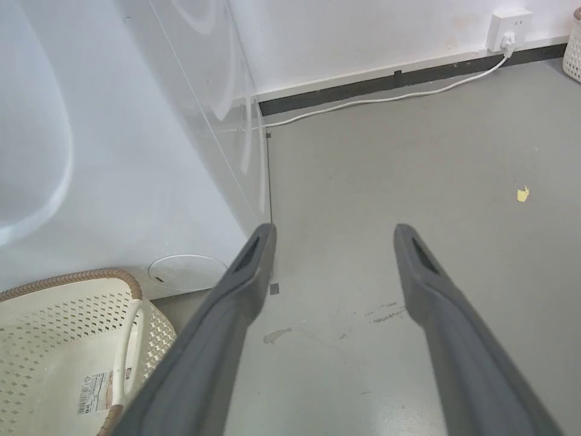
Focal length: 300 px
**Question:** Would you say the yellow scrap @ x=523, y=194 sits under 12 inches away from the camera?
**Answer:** nope

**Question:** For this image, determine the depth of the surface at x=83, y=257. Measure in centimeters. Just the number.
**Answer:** 41.6

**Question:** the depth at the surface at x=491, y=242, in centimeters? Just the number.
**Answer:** 48.8

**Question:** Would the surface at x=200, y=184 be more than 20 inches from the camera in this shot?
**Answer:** nope

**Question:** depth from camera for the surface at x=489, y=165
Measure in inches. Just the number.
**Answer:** 23.2

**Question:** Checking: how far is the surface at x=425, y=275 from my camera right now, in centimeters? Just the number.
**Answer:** 8.2

